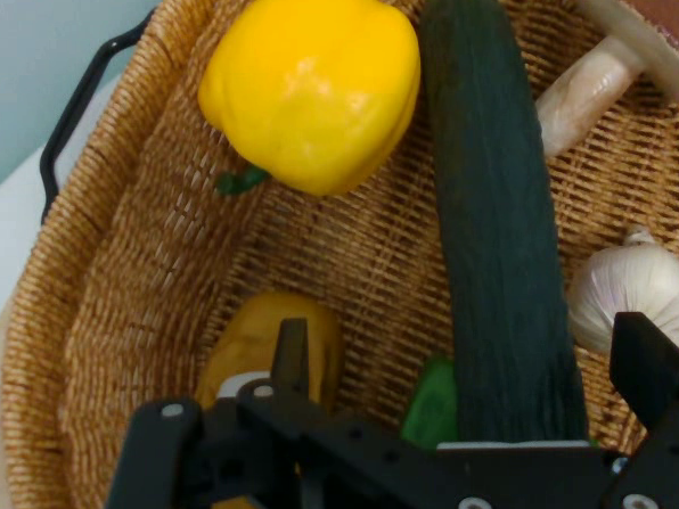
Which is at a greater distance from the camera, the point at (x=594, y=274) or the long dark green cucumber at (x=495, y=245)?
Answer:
the point at (x=594, y=274)
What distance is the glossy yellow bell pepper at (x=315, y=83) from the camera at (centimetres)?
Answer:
~24 cm
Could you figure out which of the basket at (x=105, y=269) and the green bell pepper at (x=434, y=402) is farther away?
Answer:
the basket
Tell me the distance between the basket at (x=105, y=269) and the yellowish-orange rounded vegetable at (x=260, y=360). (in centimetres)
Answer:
~7 cm
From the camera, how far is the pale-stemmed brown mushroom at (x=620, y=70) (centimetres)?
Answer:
~28 cm
